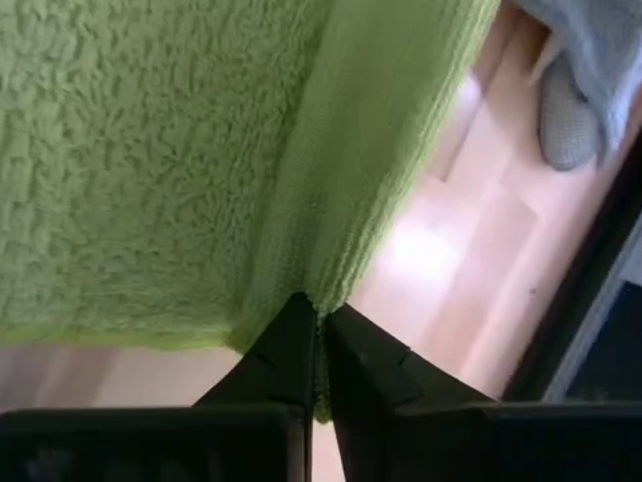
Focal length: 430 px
**Report the depth value at the surface at <345, 31>. A rough figure will do. Tell me briefly.**
Around 0.11 metres.

**depth of the surface at <173, 259>
A rough figure will do. Tell me briefly.**
Around 0.11 metres.

**How far is it from the surface at <56, 293> over to the surface at <173, 259>? A rough figure will do. Tell me briefly.**
I'd say 0.03 metres.

**The surface at <551, 51> is how far from the camera? A rough figure will do. Tell me briefly.**
About 0.15 metres.

